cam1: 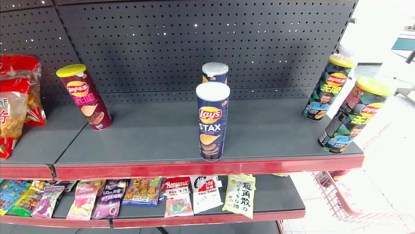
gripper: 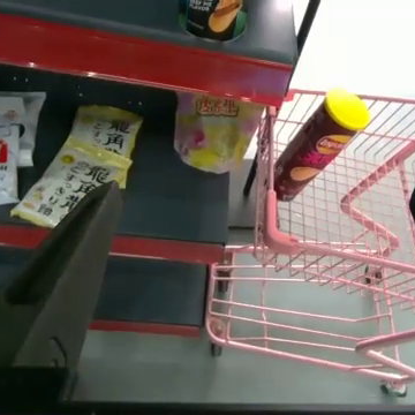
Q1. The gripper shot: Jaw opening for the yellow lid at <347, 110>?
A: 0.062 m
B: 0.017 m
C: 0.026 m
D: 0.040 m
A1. A

